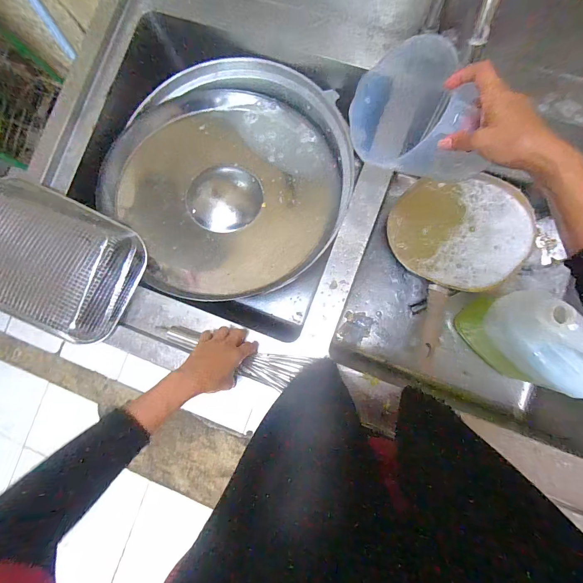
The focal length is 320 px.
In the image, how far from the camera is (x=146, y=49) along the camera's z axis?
63.5cm

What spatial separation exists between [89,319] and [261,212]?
0.365 metres

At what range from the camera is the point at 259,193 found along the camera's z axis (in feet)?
2.200

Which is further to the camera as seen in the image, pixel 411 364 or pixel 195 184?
pixel 411 364

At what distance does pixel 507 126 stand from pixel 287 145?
458 millimetres

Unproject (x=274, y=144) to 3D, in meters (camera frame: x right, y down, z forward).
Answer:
(-0.037, -0.315, 0.688)

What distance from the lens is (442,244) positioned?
0.772 meters

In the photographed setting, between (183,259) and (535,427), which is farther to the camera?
(535,427)

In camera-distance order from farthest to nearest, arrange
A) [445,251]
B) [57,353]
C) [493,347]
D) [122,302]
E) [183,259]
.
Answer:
[57,353] > [445,251] > [493,347] > [183,259] > [122,302]

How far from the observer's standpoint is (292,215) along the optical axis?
2.148ft

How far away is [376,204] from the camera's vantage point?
54.4cm

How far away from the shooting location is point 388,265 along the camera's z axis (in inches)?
32.71

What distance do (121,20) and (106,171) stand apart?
288 millimetres

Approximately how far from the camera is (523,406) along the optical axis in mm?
756

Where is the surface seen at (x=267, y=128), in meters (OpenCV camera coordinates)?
(-0.052, -0.354, 0.693)

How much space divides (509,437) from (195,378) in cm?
48.1

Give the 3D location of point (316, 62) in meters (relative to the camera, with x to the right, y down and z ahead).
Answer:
(0.050, -0.463, 0.647)

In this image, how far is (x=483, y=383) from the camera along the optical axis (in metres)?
0.794

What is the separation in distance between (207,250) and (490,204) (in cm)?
66.2

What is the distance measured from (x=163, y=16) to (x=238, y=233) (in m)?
0.445

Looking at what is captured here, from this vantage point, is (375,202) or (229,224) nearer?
(375,202)

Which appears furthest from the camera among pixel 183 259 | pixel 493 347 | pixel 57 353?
pixel 57 353

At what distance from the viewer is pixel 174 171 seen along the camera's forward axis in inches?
26.14
